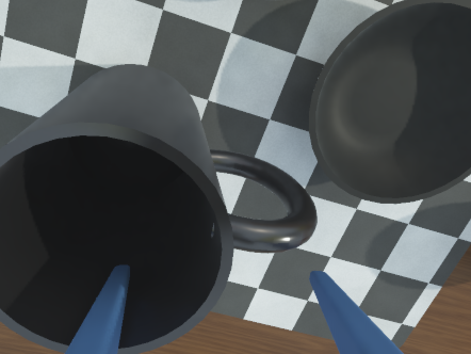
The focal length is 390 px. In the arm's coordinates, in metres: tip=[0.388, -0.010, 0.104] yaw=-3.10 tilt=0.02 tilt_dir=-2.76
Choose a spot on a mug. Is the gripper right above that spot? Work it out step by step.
Mug: at (115, 213)
Spot straight below the gripper: (202, 179)
Offset right in the picture ≈ -0.041 m
Offset up in the picture ≈ -0.006 m
Picture right, in the arm's axes = (cos(yaw), sin(yaw)) = (cos(-3.10), sin(-3.10)) = (-0.999, -0.042)
Picture up, in the arm's axes = (-sin(yaw), cos(yaw)) = (0.042, -0.999)
Move = offset right × picture right + offset up × picture up = -0.041 × (-0.999, -0.042) + (-0.006) × (0.042, -0.999) = (0.041, 0.008) m
Target = tip + move = (0.388, -0.010) + (0.041, 0.008) = (0.429, -0.002) m
Distance to move = √(0.041² + 0.008²) = 0.042 m
Lined up (within 0.02 m)? 0.042 ≥ 0.02, so no
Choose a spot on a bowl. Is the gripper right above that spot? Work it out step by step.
Bowl: at (415, 98)
Spot straight below the gripper: (202, 179)
Offset right in the picture ≈ 0.099 m
Offset up in the picture ≈ 0.048 m
Picture right, in the arm's axes = (cos(yaw), sin(yaw)) = (cos(-3.10), sin(-3.10)) = (-0.999, -0.042)
Picture up, in the arm's axes = (-sin(yaw), cos(yaw)) = (0.042, -0.999)
Move = offset right × picture right + offset up × picture up = 0.099 × (-0.999, -0.042) + 0.048 × (0.042, -0.999) = (-0.097, -0.052) m
Target = tip + move = (0.388, -0.010) + (-0.097, -0.052) = (0.291, -0.062) m
Distance to move = √((-0.097)² + (-0.052)²) = 0.110 m
Lined up (within 0.02 m)? 0.110 ≥ 0.02, so no
